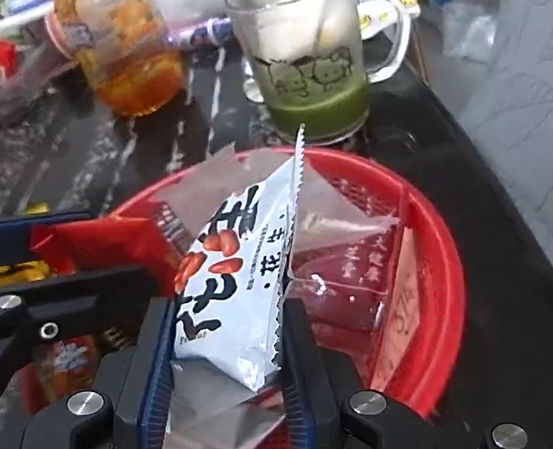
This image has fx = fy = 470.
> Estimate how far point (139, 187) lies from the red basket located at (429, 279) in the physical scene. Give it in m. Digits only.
0.250
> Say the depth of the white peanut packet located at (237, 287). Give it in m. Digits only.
0.110
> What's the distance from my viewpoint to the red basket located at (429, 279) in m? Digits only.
0.159
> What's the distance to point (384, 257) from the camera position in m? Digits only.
0.162
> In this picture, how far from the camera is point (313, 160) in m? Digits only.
0.221
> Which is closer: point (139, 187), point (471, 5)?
point (139, 187)
